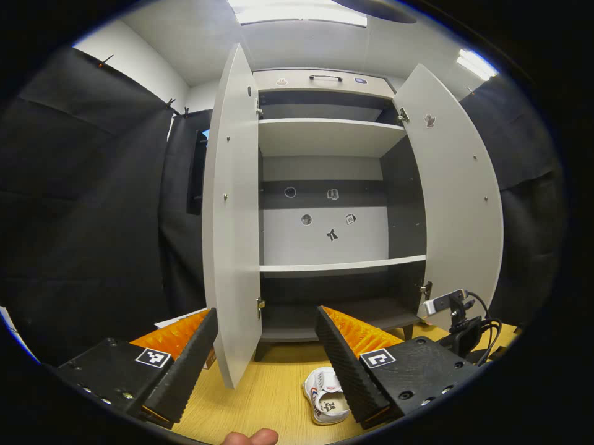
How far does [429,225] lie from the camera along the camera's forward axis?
16.94 inches

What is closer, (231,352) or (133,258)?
(231,352)

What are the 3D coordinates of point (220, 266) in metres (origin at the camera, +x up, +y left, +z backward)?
(-0.059, 0.088, -0.213)

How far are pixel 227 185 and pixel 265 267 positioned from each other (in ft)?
0.806

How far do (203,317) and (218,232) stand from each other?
0.391 ft

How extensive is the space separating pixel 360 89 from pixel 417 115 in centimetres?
24.2

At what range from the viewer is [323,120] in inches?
19.57

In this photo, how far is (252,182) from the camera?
40.6cm

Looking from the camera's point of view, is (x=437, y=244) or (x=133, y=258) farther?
(x=133, y=258)

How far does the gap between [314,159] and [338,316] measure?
0.690 meters

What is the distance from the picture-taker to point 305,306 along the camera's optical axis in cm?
59.9

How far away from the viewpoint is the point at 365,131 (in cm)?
53.4

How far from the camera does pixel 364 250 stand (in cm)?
71.1

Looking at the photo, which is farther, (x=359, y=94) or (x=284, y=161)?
(x=284, y=161)

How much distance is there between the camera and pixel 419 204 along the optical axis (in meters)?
0.486

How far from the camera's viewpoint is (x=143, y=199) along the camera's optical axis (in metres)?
0.707

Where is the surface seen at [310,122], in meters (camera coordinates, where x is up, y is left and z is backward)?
(0.323, -0.048, -0.496)
